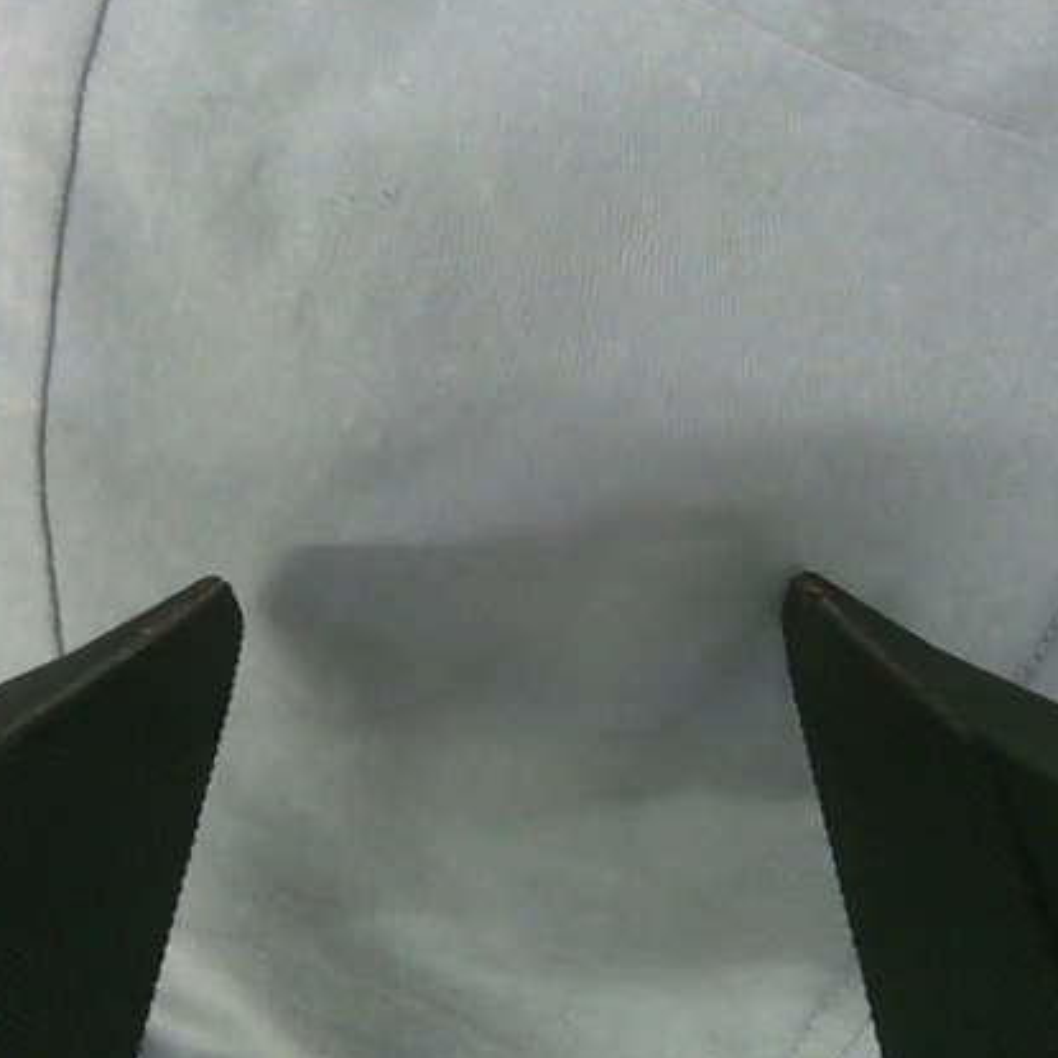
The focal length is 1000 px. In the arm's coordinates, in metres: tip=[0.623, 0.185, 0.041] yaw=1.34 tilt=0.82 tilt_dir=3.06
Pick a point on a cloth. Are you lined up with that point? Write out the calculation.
Cloth: at (297, 230)
Spot straight below the gripper: (522, 579)
Error right in the image ≈ -0.036 m
Error up in the image ≈ 0.057 m
Image right, in the arm's axes = (cos(yaw), sin(yaw)) = (cos(1.34), sin(1.34)) = (0.229, 0.973)
Image up, in the arm's axes = (-sin(yaw), cos(yaw)) = (-0.973, 0.229)
Move = error right × image right + error up × image up = -0.036 × (0.229, 0.973) + 0.057 × (-0.973, 0.229) = (-0.064, -0.022) m
New position = tip + move = (0.623, 0.185) + (-0.064, -0.022) = (0.559, 0.163) m
Length of the move = √((-0.064)² + (-0.022)²) = 0.068 m
Lined up (within 0.02 m)? 0.068 ≥ 0.02, so no
